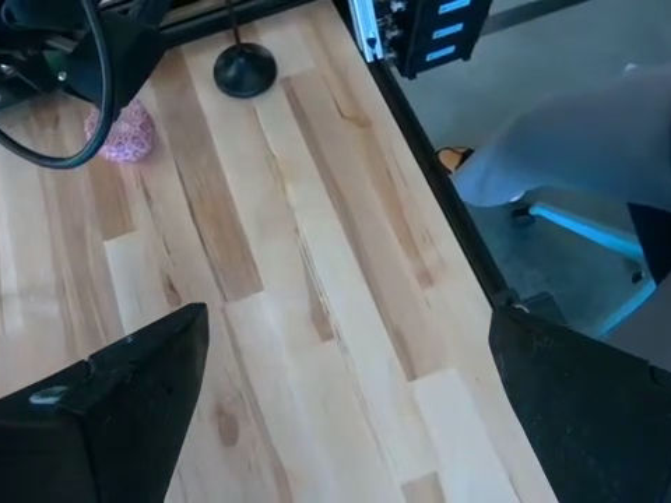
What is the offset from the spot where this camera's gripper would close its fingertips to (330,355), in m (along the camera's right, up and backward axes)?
(-0.009, -0.073, -0.293)

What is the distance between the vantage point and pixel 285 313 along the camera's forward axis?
416 millimetres

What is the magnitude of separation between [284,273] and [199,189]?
5.10 inches

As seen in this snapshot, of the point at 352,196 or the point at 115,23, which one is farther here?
the point at 352,196

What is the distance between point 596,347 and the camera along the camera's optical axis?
8.3 centimetres

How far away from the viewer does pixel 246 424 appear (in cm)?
38.3

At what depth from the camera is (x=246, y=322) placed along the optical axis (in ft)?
1.36

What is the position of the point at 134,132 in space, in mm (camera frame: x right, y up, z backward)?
(-199, 119, -438)

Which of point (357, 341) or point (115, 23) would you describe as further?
point (357, 341)

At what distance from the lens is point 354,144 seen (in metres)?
0.48

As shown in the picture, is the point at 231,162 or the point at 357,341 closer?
the point at 357,341

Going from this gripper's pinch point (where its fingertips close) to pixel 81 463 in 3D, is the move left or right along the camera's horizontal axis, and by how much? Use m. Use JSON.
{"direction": "left", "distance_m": 0.037}

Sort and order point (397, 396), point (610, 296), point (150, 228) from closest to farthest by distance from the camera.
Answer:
point (397, 396) → point (150, 228) → point (610, 296)

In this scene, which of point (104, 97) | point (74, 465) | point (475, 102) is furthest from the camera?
point (475, 102)

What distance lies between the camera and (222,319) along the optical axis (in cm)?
41.4

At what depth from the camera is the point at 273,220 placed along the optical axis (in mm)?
450

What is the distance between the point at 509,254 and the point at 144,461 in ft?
4.79

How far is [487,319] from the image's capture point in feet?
1.36

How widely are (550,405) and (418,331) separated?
33.0cm

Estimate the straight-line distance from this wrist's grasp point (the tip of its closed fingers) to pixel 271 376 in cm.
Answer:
30.6

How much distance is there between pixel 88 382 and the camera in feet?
0.22

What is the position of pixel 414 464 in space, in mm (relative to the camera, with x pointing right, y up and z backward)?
(65, -176, -374)

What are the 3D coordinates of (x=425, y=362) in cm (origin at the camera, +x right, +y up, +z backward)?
(7.9, -9.8, -40.3)

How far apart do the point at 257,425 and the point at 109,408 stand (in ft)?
1.13

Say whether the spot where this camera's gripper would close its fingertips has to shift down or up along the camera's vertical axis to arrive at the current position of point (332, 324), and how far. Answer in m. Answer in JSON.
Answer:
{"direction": "down", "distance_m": 0.047}

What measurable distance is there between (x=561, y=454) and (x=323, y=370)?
1.069 ft

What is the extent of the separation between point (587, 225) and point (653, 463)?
4.759 feet
